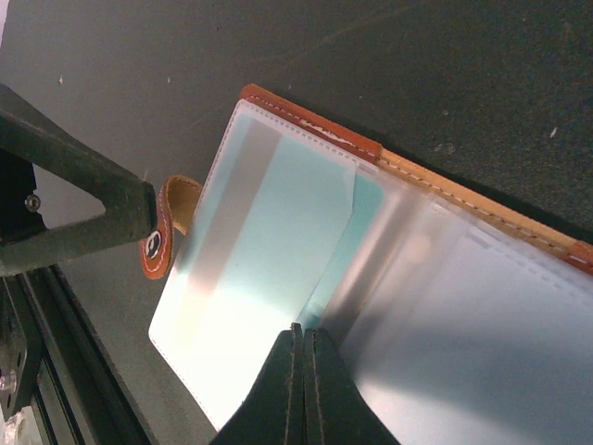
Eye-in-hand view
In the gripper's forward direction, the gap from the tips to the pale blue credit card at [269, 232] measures 0.02 metres.
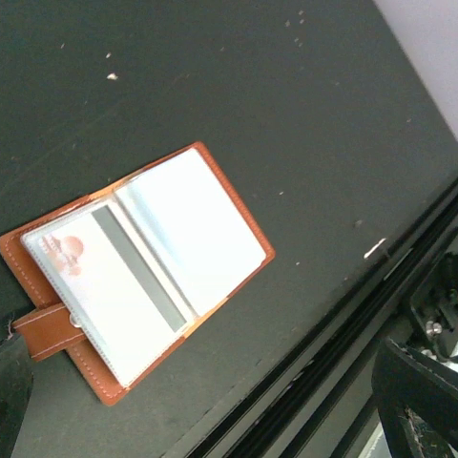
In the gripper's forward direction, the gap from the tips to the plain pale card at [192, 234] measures 0.15 metres.
